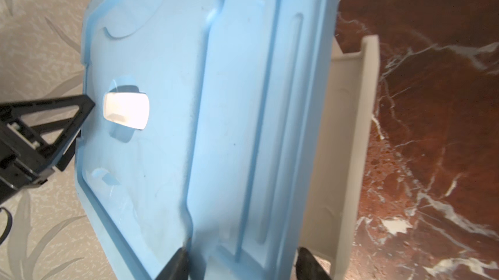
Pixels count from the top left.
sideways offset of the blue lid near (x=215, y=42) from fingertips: Left by 1.0 cm.
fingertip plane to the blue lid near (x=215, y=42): 3.8 cm.
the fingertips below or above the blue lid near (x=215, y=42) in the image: Below.
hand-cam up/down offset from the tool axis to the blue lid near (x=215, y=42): Up by 8.6 cm.
